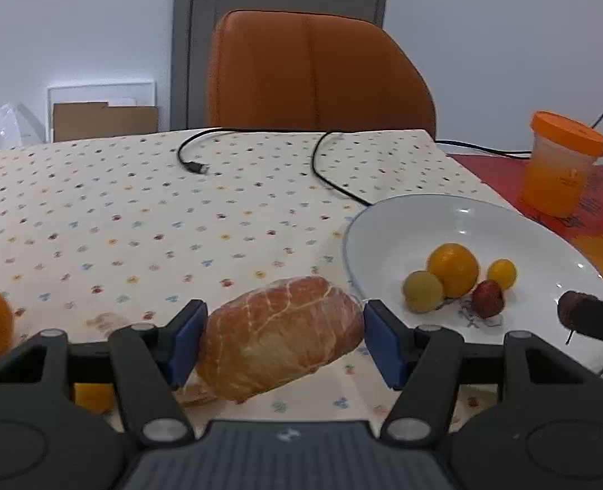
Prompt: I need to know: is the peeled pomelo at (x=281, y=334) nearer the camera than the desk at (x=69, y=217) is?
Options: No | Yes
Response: Yes

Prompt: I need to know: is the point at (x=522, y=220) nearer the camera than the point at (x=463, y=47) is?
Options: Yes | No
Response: Yes

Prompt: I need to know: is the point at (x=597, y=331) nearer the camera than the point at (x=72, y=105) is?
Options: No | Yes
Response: Yes

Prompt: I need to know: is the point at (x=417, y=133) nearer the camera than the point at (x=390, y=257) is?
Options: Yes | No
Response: No

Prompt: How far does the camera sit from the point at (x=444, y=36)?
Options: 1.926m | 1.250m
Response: 1.250m

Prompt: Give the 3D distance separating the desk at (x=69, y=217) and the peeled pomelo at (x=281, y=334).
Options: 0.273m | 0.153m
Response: 0.273m

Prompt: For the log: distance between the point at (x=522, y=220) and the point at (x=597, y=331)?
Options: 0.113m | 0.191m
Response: 0.191m

